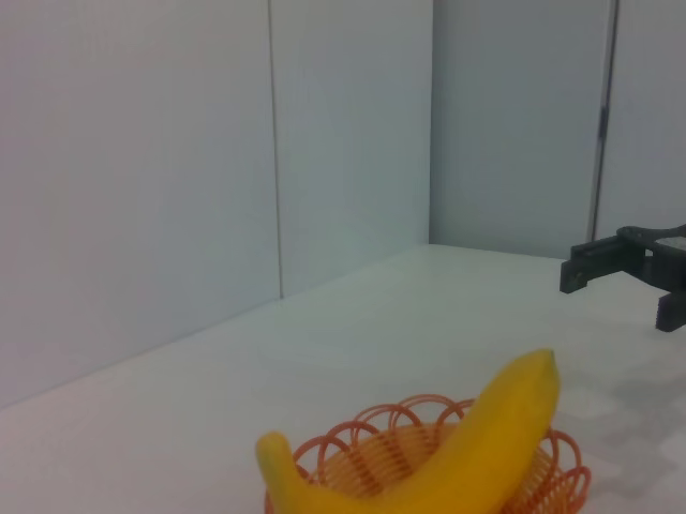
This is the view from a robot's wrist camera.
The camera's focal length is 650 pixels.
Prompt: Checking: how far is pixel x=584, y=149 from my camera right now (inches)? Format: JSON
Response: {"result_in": 35.4}

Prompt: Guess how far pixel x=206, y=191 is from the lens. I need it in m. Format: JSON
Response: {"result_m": 0.624}

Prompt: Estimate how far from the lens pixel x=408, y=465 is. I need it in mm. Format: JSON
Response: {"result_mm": 352}

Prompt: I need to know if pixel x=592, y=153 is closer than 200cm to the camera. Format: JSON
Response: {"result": true}

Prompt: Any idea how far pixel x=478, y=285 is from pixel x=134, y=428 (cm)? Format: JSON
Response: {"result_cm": 46.4}

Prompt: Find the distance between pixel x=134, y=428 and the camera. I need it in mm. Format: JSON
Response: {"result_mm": 457}

